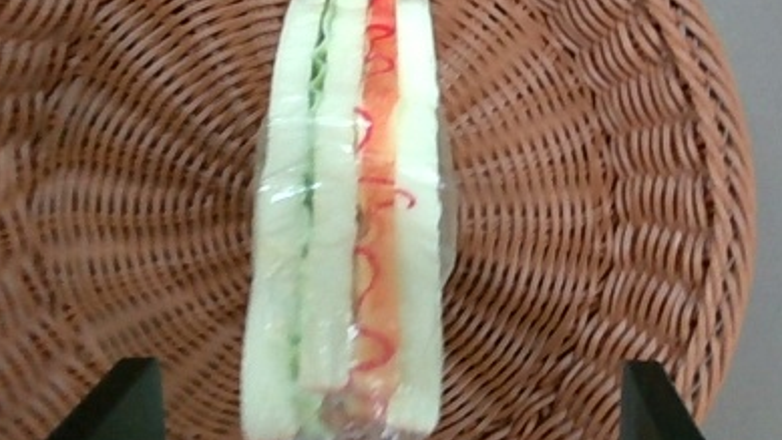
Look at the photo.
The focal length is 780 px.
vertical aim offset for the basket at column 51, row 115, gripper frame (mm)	up: 34
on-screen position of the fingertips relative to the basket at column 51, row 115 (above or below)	below
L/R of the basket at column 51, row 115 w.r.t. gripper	left
